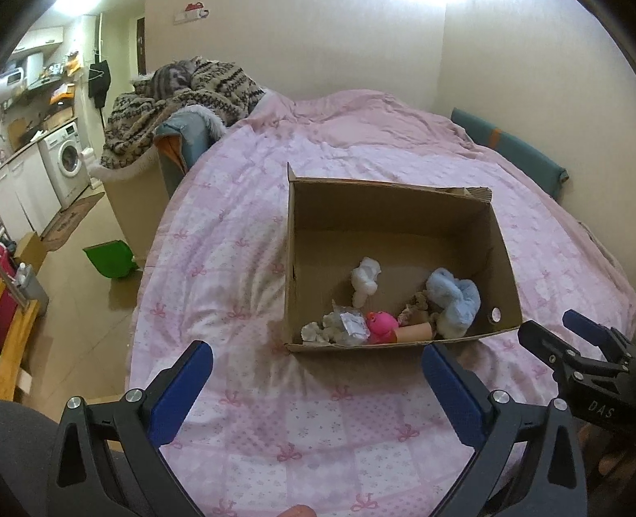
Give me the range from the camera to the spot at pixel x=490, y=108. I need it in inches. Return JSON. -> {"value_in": 41.9}
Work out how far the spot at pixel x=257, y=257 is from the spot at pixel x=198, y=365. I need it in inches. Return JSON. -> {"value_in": 11.8}
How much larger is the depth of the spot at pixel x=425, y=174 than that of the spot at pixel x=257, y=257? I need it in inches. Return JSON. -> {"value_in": 13.2}
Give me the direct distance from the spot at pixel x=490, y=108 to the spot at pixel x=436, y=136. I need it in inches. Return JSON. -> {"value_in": 20.5}
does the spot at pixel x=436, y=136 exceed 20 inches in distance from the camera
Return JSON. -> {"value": true}
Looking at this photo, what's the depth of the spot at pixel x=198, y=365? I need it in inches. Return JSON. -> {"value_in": 3.6}
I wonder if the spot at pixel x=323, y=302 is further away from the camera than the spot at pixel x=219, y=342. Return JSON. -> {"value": true}
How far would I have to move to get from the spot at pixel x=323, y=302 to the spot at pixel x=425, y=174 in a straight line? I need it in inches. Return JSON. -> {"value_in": 24.2}
